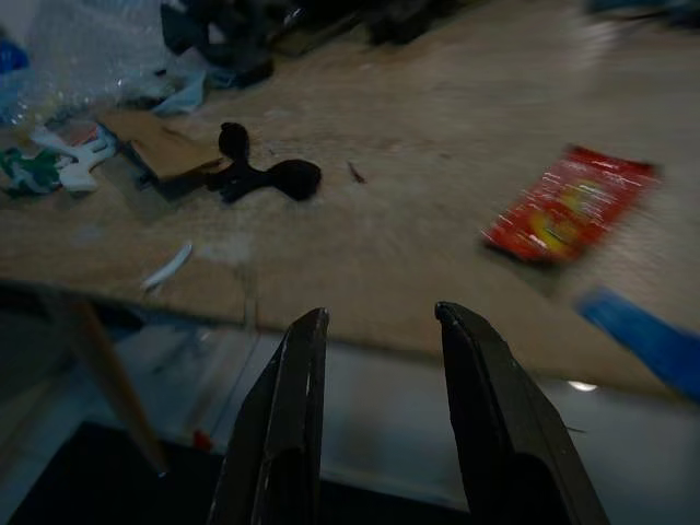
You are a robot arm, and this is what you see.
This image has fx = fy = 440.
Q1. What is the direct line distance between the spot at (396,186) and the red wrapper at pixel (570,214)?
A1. 8.7 centimeters

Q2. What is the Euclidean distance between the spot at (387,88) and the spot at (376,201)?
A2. 11.6 centimeters

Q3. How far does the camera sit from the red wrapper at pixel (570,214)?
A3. 19.8 centimeters

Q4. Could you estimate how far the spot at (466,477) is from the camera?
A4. 8.4 centimeters

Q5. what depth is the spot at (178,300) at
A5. 22.0 centimeters

